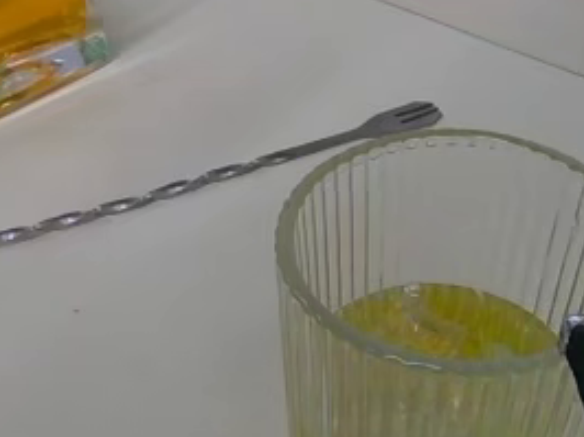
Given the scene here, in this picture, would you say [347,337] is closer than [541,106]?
Yes

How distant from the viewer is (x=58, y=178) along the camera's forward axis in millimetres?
334

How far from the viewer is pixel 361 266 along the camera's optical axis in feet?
0.646

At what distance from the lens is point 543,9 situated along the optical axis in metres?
0.410

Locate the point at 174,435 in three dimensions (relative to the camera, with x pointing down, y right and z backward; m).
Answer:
(0.062, -0.034, -0.240)

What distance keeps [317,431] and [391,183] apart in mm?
55

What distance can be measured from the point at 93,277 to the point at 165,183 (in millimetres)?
54

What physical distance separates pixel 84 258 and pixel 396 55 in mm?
168

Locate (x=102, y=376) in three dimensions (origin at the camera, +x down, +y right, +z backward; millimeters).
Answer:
(48, -58, -256)

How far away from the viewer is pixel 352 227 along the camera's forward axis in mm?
190

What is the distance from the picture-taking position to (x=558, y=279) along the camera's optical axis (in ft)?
0.601

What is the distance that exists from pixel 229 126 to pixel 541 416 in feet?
0.745

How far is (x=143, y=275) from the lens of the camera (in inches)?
11.37

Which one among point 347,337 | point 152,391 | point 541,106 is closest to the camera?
point 347,337

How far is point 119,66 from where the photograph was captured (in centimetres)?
39.5

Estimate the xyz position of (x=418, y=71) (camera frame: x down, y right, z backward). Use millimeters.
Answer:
(-61, 51, -376)

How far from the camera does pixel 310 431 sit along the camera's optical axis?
176 mm

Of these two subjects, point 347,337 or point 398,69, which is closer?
point 347,337

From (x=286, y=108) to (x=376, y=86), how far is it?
3.9 cm

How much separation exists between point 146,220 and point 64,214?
0.032 metres

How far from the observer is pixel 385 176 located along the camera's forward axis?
190 millimetres

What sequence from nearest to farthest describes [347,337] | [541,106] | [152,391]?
[347,337], [152,391], [541,106]
